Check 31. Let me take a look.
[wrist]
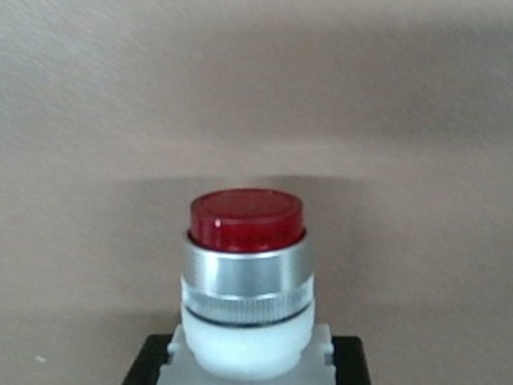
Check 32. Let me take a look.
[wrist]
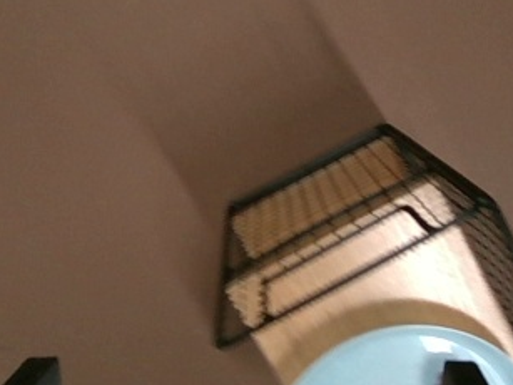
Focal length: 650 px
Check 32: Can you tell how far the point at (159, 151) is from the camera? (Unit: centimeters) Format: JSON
{"estimate_cm": 55.8}
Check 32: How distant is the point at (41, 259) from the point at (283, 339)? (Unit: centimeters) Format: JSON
{"estimate_cm": 25.7}
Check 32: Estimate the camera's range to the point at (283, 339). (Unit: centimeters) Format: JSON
{"estimate_cm": 43.0}
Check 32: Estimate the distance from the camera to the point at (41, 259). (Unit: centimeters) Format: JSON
{"estimate_cm": 58.0}
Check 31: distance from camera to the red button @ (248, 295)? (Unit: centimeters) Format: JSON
{"estimate_cm": 12.9}
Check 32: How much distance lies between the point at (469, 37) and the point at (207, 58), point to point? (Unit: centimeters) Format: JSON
{"estimate_cm": 22.2}
